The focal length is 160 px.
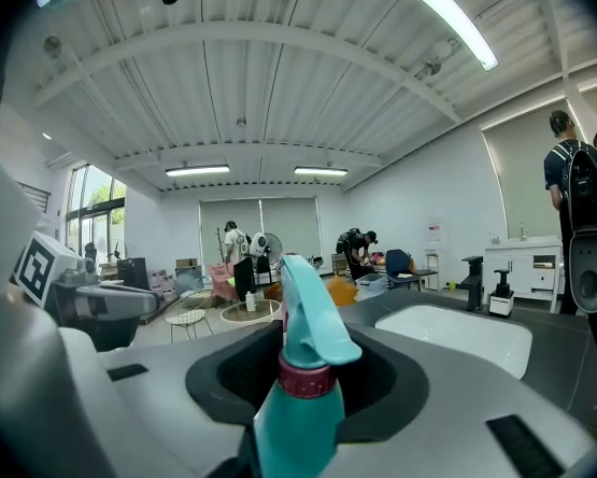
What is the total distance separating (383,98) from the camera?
1660 millimetres

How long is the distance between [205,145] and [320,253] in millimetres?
4161

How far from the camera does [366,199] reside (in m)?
4.365

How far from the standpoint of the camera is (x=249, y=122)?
2.092m

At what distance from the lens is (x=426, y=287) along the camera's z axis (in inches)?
96.20

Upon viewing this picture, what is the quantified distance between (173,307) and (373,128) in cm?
510.9

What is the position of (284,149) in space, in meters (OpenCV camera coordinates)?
(-0.272, -1.678, 2.815)

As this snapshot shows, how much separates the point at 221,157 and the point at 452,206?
14.418 ft

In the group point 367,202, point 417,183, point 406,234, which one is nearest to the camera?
point 417,183

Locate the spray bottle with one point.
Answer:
(298, 419)

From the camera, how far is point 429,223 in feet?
7.962

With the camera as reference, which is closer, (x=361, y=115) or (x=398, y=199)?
(x=361, y=115)

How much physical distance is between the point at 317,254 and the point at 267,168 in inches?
116.80

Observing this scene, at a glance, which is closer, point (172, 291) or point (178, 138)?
point (178, 138)

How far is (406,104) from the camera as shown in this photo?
1701mm

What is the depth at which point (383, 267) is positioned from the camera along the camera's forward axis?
3.253 m

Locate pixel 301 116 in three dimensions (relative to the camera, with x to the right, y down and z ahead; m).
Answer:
(0.030, -1.819, 2.094)

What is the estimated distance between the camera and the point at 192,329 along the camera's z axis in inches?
77.54
